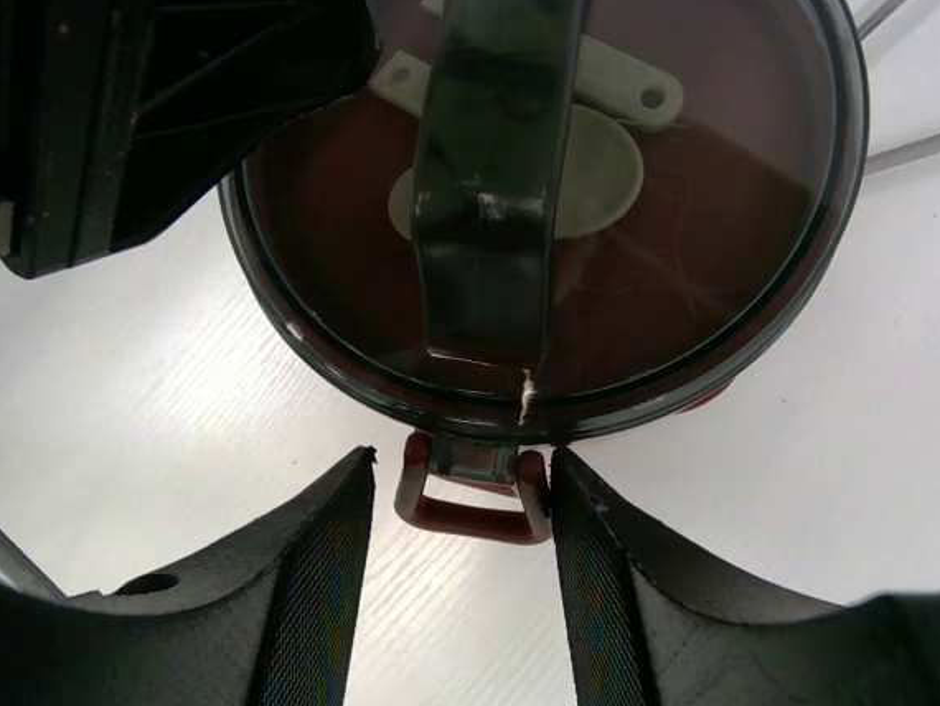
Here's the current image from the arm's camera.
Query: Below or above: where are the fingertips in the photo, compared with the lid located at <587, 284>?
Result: In the photo, the fingertips are below the lid located at <587, 284>.
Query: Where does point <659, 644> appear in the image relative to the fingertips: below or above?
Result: In the image, point <659, 644> is below the fingertips.
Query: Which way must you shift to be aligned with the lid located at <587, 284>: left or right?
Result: Right!
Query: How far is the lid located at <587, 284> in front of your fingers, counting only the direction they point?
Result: Close to 0.024 meters.
